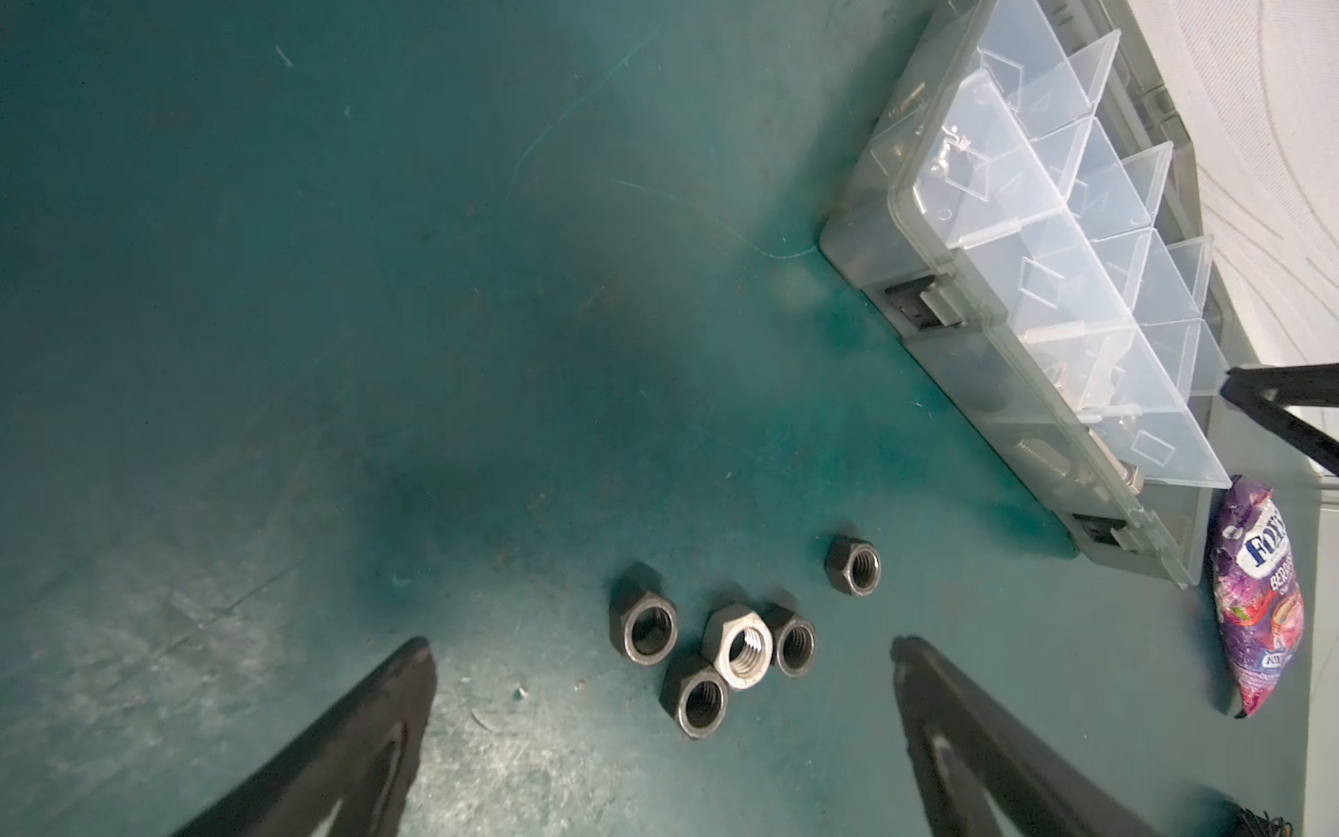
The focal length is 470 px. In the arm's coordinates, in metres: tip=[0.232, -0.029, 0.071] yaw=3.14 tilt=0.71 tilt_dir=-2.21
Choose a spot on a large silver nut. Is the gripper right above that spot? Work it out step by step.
Large silver nut: pixel (736, 637)
Spot straight below the gripper: (565, 591)
Offset right in the picture ~ 0.067 m
Offset up in the picture ~ -0.025 m
Picture right, in the arm's axes = (cos(yaw), sin(yaw)) = (cos(3.14), sin(3.14)) = (-1.000, 0.002)
Picture up, in the arm's axes = (-sin(yaw), cos(yaw)) = (-0.002, -1.000)
Move = offset right * picture right + offset up * picture up = 0.067 * (-1.000, 0.002) + (-0.025) * (-0.002, -1.000) = (-0.067, 0.025) m
Goal = tip + move = (0.232, -0.029) + (-0.067, 0.025) = (0.165, -0.004) m
Distance to move = sqrt((-0.067)**2 + 0.025**2) = 0.072 m
Lined up (within 0.02 m)? 0.072 >= 0.02, so no
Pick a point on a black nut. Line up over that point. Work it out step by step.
Black nut: pixel (694, 695)
Spot straight below the gripper: (565, 591)
Offset right in the picture ~ 0.046 m
Offset up in the picture ~ -0.039 m
Picture right, in the arm's axes = (cos(yaw), sin(yaw)) = (cos(3.14), sin(3.14)) = (-1.000, 0.002)
Picture up, in the arm's axes = (-sin(yaw), cos(yaw)) = (-0.002, -1.000)
Move = offset right * picture right + offset up * picture up = 0.046 * (-1.000, 0.002) + (-0.039) * (-0.002, -1.000) = (-0.046, 0.039) m
Goal = tip + move = (0.232, -0.029) + (-0.046, 0.039) = (0.186, 0.010) m
Distance to move = sqrt((-0.046)**2 + 0.039**2) = 0.060 m
Already lined up (within 0.02 m)? 0.060 >= 0.02, so no
